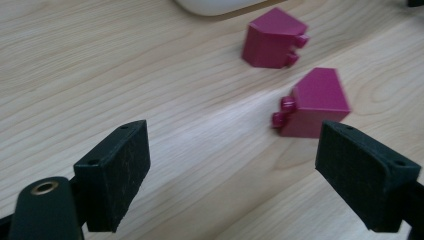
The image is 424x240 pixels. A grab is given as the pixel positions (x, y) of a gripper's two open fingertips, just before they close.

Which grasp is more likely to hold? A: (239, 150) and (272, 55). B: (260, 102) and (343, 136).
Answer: B

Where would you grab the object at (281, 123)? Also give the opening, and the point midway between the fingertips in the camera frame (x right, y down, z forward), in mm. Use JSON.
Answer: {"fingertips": [[269, 94], [346, 142]], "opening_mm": 55, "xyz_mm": [59, -2, 137]}

